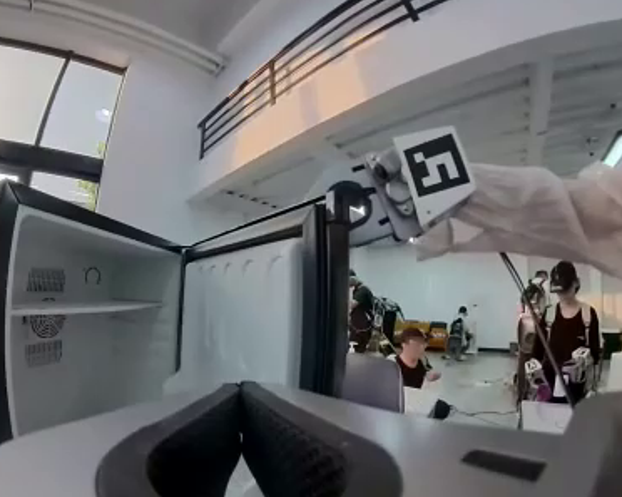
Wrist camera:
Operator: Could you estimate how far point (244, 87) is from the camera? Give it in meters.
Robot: 2.868 m
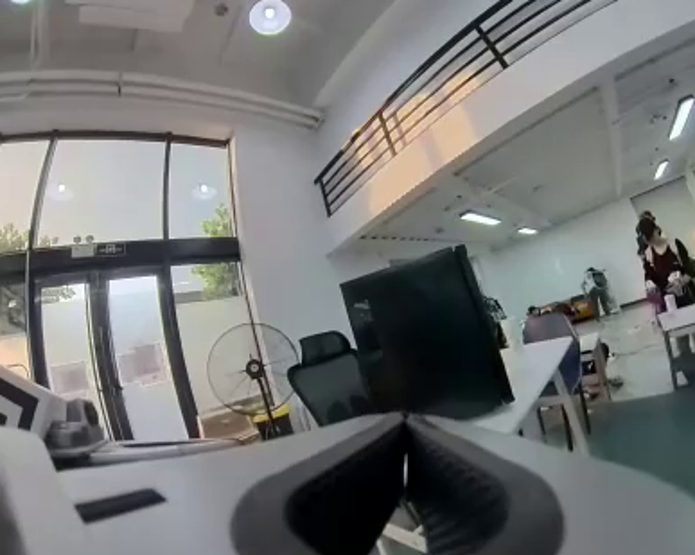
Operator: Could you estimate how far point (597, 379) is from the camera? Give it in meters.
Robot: 1.587 m
